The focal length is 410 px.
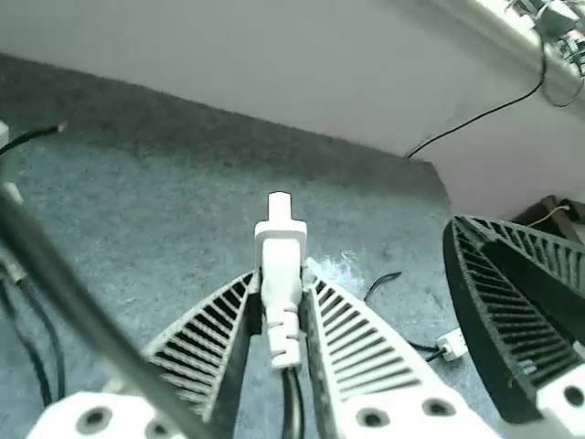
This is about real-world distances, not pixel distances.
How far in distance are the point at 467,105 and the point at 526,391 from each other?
671mm

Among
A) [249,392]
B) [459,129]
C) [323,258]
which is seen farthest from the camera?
[459,129]

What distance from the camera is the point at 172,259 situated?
0.39m

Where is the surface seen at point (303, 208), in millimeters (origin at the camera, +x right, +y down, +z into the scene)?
(14, -17, 513)

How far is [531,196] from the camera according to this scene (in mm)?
1014

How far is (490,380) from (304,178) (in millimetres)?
429

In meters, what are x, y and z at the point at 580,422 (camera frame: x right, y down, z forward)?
(0.072, 0.050, 0.102)

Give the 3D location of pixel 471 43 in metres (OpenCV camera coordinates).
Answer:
(0.247, -0.246, 0.573)

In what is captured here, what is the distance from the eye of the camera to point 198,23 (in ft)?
1.48

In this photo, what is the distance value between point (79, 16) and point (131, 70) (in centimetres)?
7.6

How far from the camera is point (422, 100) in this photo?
65.4 centimetres

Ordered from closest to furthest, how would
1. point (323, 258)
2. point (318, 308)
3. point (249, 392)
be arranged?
point (318, 308) < point (249, 392) < point (323, 258)

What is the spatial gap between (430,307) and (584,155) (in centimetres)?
63.2

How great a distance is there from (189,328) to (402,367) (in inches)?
2.07

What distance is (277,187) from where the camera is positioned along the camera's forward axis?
509 millimetres

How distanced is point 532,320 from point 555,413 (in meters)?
0.04

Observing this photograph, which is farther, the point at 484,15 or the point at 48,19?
the point at 484,15

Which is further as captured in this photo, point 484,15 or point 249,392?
point 484,15

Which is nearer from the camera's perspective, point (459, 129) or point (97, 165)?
point (97, 165)

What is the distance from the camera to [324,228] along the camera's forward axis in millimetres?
515

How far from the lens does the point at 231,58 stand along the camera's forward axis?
499 millimetres

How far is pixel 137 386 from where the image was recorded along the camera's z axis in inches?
2.87

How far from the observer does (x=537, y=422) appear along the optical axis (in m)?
0.11
